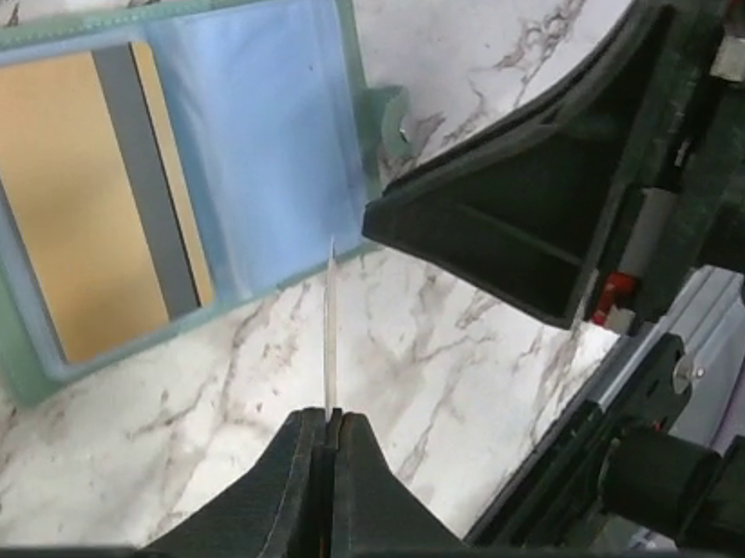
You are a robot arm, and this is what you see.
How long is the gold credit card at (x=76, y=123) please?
3.4 in
